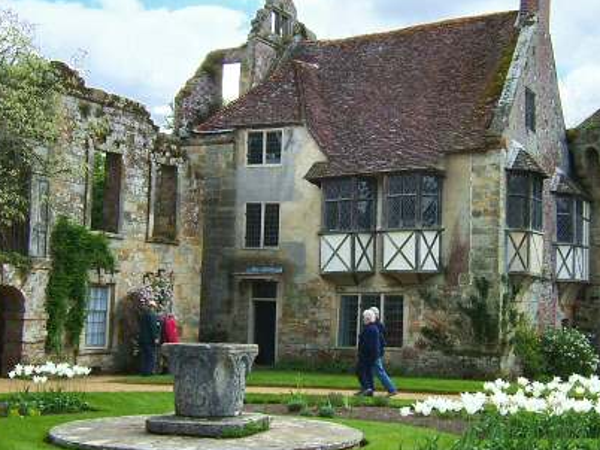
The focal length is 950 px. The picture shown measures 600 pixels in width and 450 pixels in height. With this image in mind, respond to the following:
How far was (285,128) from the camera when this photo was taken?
2987cm

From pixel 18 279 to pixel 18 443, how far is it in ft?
41.4

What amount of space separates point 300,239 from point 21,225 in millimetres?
8494

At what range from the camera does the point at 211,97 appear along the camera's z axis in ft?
111

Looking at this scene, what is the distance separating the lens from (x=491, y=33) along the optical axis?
29504mm

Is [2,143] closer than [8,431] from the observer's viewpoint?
No

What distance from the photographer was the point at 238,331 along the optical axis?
30.5 metres

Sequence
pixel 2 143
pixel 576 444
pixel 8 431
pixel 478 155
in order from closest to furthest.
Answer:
1. pixel 576 444
2. pixel 8 431
3. pixel 2 143
4. pixel 478 155

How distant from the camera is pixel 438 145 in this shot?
88.7ft

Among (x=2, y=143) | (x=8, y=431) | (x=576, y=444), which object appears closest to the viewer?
(x=576, y=444)

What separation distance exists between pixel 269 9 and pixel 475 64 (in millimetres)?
8639

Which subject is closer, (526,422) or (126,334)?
(526,422)

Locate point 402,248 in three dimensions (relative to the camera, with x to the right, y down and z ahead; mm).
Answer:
(2906, 657, 26871)

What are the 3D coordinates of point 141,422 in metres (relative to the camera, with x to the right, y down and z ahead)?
(-2.29, 2.85, 13.81)

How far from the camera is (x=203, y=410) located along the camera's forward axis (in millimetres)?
12937

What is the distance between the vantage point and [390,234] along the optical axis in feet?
89.0

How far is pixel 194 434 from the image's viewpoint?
41.1ft

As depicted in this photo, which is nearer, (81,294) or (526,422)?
(526,422)

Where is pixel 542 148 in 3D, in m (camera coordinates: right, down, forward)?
(7.61, -2.42, 29.46)

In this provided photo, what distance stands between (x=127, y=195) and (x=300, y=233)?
5.34m

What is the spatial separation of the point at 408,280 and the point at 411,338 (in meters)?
1.66

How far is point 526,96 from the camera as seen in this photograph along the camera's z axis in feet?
92.3

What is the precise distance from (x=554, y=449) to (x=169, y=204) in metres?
20.8
